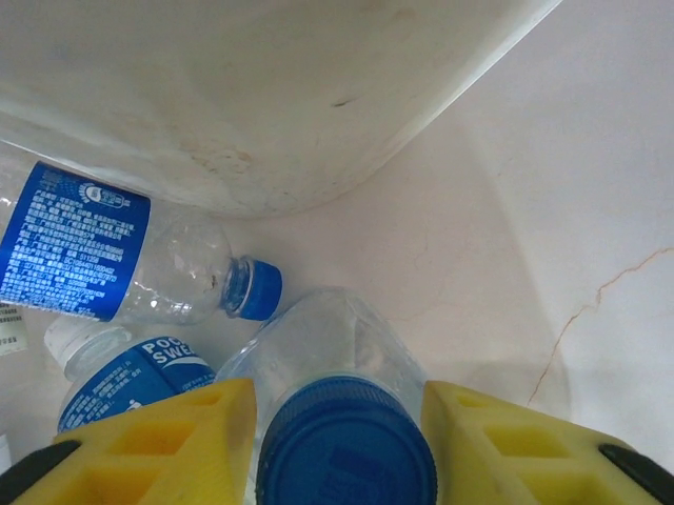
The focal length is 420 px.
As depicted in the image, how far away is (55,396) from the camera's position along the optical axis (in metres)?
0.21

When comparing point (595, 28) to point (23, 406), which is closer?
point (23, 406)

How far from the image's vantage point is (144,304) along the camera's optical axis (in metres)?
0.17

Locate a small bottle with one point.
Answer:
(326, 337)

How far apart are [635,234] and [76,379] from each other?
30.9 centimetres

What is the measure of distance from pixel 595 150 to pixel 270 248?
0.675 ft

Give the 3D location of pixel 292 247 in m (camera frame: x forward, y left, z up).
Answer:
(0.231, 0.024, 0.003)

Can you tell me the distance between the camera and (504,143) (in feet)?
0.81

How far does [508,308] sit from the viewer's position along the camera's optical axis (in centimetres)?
23.9

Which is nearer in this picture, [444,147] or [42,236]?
[42,236]

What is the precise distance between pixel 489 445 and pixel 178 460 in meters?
0.05

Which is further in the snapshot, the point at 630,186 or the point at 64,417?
the point at 630,186

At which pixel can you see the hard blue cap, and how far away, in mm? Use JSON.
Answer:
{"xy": [345, 452], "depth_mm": 69}

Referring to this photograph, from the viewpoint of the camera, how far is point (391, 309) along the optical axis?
0.764 feet

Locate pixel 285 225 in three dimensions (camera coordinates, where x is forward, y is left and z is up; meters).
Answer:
(0.232, 0.027, 0.015)

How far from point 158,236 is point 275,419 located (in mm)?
117

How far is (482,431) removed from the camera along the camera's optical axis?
0.07 meters

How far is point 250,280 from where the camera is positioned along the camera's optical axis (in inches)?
7.94

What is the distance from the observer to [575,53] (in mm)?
255
